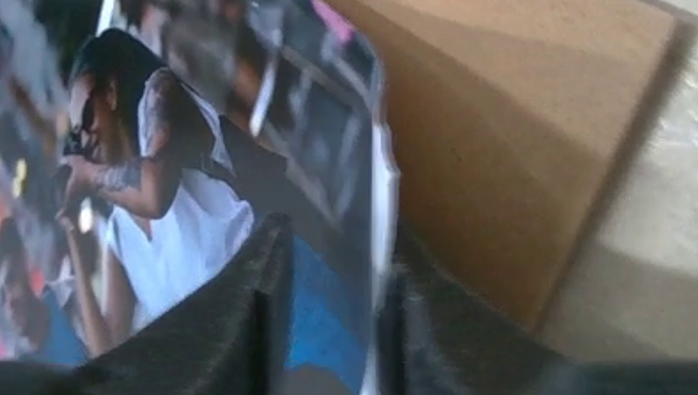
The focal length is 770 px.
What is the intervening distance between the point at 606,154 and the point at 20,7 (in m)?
0.270

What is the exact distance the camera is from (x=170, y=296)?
0.225 m

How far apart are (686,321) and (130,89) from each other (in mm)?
181

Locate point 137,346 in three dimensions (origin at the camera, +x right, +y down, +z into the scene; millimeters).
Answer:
(-23, 16, 84)

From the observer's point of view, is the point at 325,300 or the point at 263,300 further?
the point at 325,300

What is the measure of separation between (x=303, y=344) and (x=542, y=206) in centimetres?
6.7

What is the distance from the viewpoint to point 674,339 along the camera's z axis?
0.118 metres

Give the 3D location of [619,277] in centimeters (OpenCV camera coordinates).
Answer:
(4.3, 1.3, 12.4)

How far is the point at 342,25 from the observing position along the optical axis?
0.533ft

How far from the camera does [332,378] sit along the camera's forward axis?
16.6 cm

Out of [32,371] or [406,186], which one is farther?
[406,186]

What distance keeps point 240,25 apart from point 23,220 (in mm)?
171

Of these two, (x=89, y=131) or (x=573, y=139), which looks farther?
(x=89, y=131)

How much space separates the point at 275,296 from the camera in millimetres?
107

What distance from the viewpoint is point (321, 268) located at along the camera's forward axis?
16.8cm

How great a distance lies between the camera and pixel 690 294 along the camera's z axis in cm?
11.6

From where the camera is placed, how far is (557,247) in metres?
0.132

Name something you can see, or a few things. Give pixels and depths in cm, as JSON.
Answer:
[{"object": "backing board", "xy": [496, 82], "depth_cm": 13.9}]
